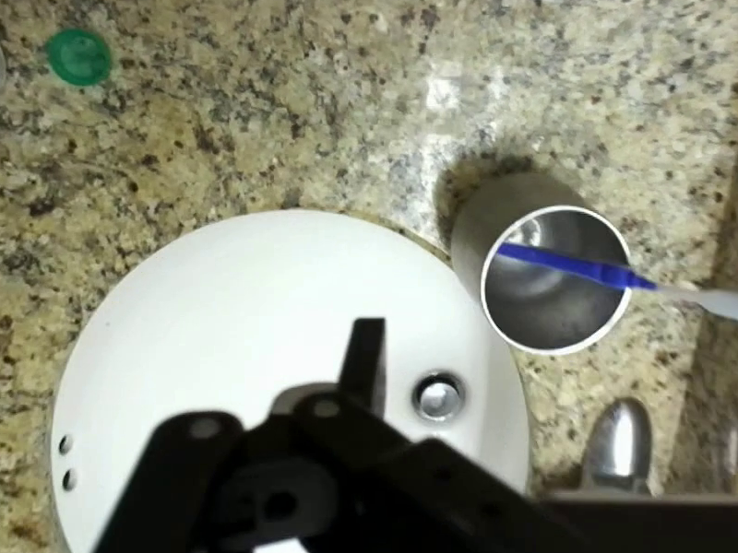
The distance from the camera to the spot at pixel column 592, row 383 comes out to 478 millimetres.
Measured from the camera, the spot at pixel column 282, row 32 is 393 millimetres away.
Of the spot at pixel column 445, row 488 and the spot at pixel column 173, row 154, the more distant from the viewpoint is the spot at pixel column 173, row 154.
